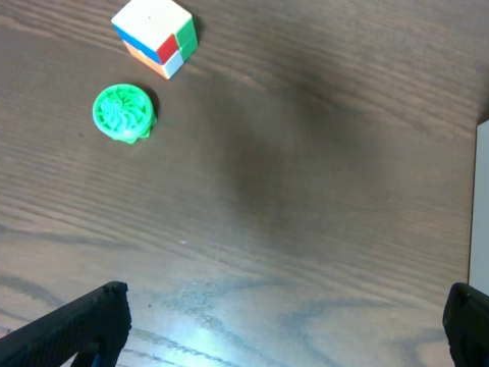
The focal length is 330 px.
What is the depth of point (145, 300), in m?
0.295
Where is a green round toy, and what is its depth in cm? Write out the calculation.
Pixel: (122, 108)
Edge pixels: (97, 99), (151, 126)
Apparent size = sqrt((151 - 97)^2 + (126 - 99)^2) = 60 px
Real size: about 5.4 cm
Depth = focal length * real size / apparent size = 330 * 5.4 / 60 = 29.7 cm
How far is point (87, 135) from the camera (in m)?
0.316
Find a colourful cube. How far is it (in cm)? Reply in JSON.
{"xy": [152, 21], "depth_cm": 29.0}
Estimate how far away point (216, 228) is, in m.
0.313
